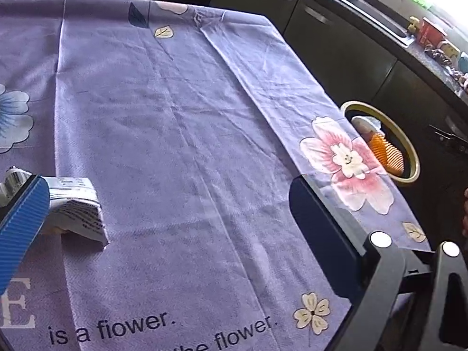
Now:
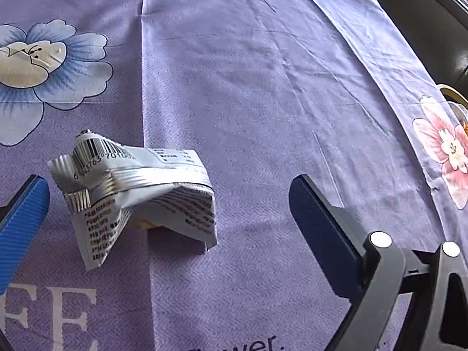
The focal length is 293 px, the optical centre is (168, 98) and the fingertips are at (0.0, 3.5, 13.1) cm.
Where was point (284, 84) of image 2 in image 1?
[170, 123]
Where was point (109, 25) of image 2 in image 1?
[31, 83]
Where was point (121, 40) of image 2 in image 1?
[40, 96]
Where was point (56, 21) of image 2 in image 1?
out of view
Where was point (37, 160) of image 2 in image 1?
out of view
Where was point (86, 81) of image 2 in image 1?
[14, 130]
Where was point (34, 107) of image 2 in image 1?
out of view
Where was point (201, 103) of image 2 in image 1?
[99, 144]
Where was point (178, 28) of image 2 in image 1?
[85, 83]
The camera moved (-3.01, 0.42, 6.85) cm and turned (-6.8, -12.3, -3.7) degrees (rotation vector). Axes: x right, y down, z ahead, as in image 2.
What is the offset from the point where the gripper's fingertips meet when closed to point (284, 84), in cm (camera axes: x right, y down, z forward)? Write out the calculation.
Match in image 1: (170, 123)
Lens distortion: too large to triangulate
Estimated depth ≈ 23.5 cm
Right of the camera ≈ 9.8 cm
Down from the camera ≈ -1.2 cm
Offset = (right, down, depth) - fingertips = (9.8, -1.2, 23.5) - (0.0, 3.5, 13.1) = (9.8, -4.7, 10.4) cm
Between the fingers? no
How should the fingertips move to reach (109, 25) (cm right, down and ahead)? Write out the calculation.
Match in image 1: (31, 83)
Lens distortion: large, but it has little effect on this depth
Without the rotation = (31, 83) rotated by (6.8, 12.3, 3.7) degrees = (103, 44)
Disparity in y = 44 - 25 = 19 px
Pixels from centre = 44 - 98 = -54 px
Depth = (focal length · move down - pixels from centre · move ahead) / disparity = (293 · 0.42 - (-54) · 6.85) / 19 = (123.06 - (-369.9)) / 19 = 492.96 / 19 = 25.9 cm
Right of the camera ≈ -5.4 cm
Down from the camera ≈ -6.6 cm
Offset = (right, down, depth) - fingertips = (-5.4, -6.6, 25.9) - (0.0, 3.5, 13.1) = (-5.4, -10.1, 12.8) cm
Between the fingers? no
